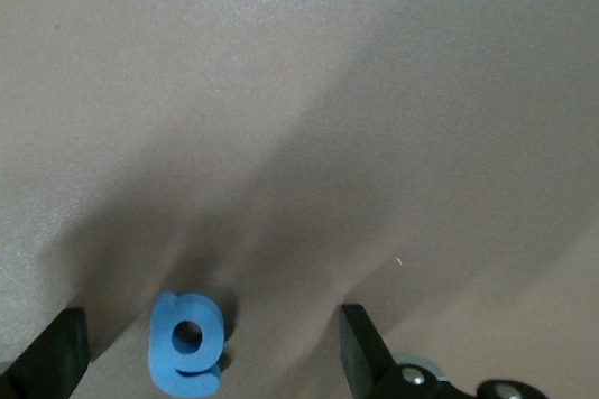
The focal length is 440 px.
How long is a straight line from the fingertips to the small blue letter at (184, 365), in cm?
The small blue letter at (184, 365) is 2.7 cm away.
